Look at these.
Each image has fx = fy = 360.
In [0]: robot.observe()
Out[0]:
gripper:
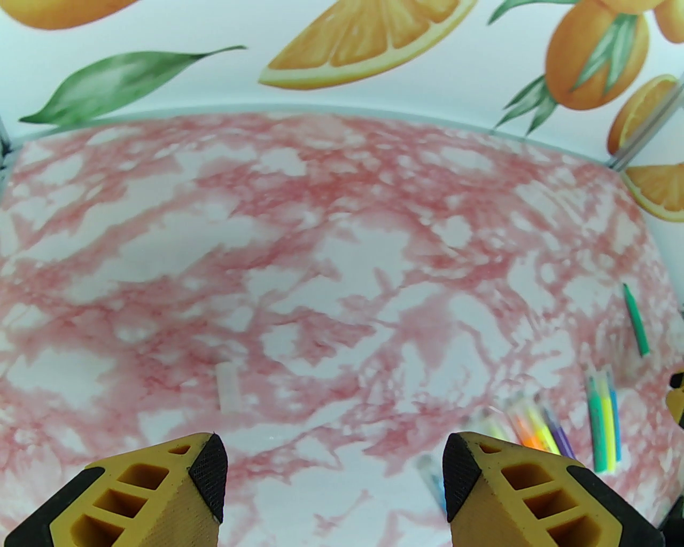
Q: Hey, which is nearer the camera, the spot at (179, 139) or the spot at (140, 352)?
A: the spot at (140, 352)
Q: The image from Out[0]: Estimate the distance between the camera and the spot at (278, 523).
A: 206 mm
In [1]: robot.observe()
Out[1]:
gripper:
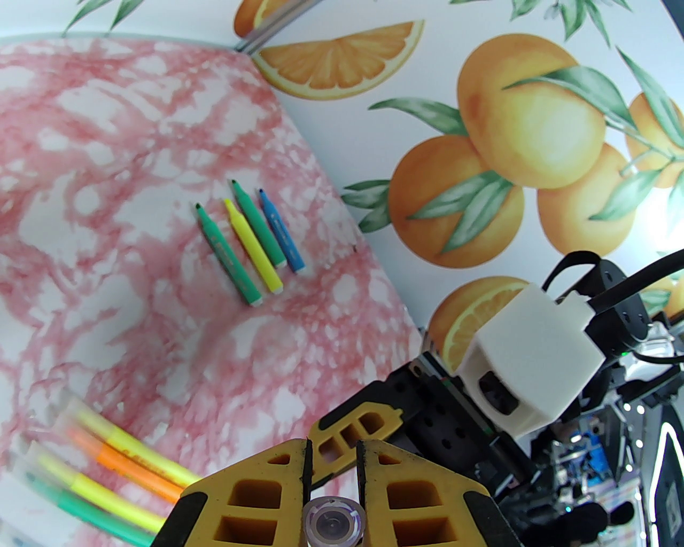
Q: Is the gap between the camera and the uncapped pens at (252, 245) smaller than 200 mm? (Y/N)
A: N
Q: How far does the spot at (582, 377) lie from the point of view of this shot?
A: 87 mm
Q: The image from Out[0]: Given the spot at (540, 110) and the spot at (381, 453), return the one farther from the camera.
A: the spot at (540, 110)
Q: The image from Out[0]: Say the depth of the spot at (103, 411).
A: 208 mm
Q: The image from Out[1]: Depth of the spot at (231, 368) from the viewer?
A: 314 mm
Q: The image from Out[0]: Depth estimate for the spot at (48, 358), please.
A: 210 mm
